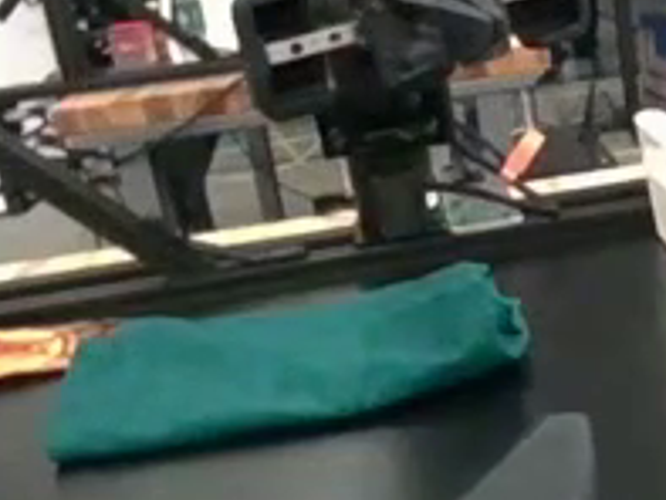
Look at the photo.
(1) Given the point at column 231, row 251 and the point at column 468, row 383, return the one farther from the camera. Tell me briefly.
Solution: Looks like the point at column 231, row 251.
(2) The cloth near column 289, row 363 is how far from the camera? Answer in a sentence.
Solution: It's 60.4 centimeters away.
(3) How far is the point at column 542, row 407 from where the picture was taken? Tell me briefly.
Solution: About 53.0 centimeters.
